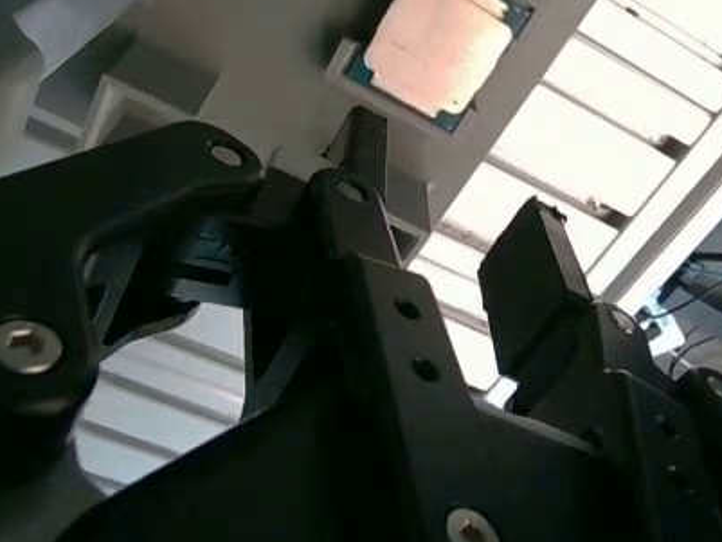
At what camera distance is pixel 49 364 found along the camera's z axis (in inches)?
2.64

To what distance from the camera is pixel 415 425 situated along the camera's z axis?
0.07 metres

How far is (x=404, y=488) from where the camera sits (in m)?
0.07

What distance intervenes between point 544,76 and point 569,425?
19.5 centimetres

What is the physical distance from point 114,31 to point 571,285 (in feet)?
0.69

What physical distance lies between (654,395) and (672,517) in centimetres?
2.4

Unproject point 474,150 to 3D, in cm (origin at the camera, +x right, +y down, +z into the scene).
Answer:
(4.6, -4.9, 28.6)

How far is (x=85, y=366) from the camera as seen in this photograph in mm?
69

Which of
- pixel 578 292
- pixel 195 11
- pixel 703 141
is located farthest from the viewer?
pixel 703 141

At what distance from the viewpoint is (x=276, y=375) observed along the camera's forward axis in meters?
0.10

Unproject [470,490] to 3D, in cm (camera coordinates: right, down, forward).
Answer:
(1.0, 2.1, 6.8)

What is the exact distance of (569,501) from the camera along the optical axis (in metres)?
0.08

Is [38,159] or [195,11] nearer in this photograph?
[195,11]

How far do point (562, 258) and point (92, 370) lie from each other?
90 mm

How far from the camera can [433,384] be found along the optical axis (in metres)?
0.08

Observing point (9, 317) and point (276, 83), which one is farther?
point (276, 83)

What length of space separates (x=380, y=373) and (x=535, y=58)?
217 mm

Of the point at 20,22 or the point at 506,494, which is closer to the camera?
the point at 506,494

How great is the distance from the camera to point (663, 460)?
0.281 ft

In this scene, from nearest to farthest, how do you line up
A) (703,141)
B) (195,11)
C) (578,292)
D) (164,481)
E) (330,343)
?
(164,481) < (330,343) < (578,292) < (195,11) < (703,141)

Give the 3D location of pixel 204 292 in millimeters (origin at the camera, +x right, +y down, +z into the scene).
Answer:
(-23, 3, 108)

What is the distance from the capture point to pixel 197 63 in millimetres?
268

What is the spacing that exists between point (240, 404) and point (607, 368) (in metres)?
0.30
